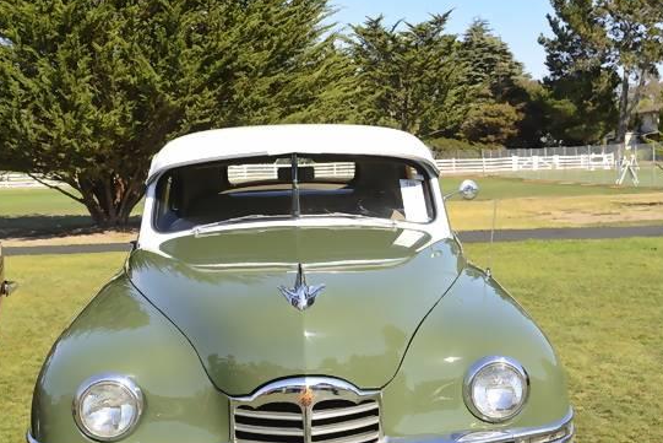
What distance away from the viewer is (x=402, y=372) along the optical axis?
3.24 meters

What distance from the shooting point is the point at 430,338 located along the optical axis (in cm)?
340

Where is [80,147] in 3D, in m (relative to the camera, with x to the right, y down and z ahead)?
(-5.69, -1.68, 19.52)

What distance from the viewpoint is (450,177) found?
52.1 m

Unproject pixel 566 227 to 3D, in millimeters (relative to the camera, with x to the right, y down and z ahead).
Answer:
(5312, 138, 19029)

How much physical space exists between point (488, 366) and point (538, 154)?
61439 mm

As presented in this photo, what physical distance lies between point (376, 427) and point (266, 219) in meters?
1.91

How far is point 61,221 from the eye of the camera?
88.7ft

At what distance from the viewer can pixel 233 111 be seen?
70.0 ft

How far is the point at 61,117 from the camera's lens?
19001 millimetres

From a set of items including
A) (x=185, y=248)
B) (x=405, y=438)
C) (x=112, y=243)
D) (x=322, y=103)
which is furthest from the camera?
(x=322, y=103)

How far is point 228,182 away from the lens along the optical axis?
536 centimetres

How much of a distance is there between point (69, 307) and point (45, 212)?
22.3 m

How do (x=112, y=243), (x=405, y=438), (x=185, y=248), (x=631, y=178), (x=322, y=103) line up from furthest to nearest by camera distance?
(x=631, y=178) → (x=322, y=103) → (x=112, y=243) → (x=185, y=248) → (x=405, y=438)

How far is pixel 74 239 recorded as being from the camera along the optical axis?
20293 mm

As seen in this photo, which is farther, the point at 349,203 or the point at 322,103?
the point at 322,103

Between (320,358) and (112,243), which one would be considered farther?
(112,243)

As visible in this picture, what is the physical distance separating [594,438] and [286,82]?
1827cm

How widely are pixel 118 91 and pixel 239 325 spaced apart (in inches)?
695

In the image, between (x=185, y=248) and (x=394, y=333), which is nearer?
(x=394, y=333)

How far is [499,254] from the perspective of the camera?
1427 cm

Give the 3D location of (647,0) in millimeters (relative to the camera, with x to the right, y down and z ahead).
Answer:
(29358, -20464, 77161)

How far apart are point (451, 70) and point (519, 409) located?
46.4 meters
